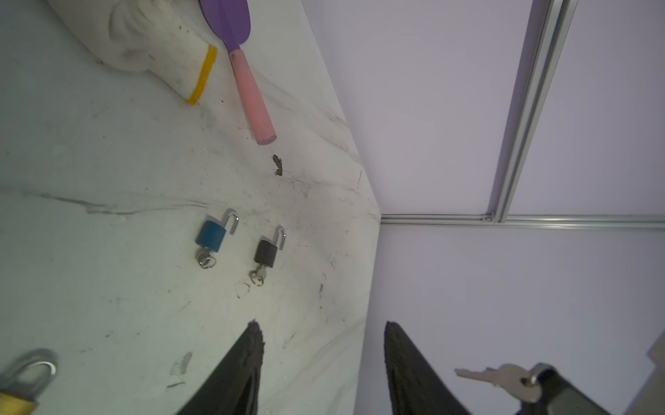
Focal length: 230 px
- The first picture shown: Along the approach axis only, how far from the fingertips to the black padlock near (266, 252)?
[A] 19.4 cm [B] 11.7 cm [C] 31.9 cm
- [A]
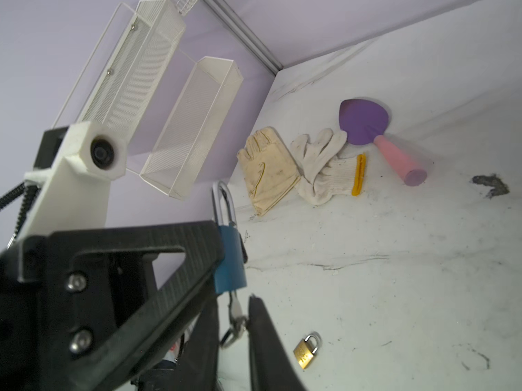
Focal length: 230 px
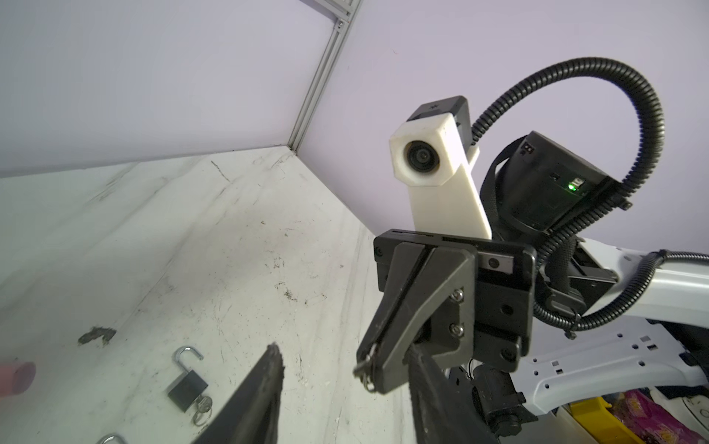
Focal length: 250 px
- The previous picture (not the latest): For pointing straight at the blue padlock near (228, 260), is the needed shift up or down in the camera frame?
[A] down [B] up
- [B]
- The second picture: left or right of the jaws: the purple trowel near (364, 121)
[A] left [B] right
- [B]
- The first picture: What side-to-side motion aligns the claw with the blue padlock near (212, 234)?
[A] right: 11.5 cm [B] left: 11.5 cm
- [B]
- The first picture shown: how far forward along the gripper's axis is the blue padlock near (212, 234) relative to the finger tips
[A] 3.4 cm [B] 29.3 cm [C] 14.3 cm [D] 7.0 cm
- [C]
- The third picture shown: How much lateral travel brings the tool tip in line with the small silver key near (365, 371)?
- Right: 0.8 cm.
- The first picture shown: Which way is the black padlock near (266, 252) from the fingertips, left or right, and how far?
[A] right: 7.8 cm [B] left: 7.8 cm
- [B]
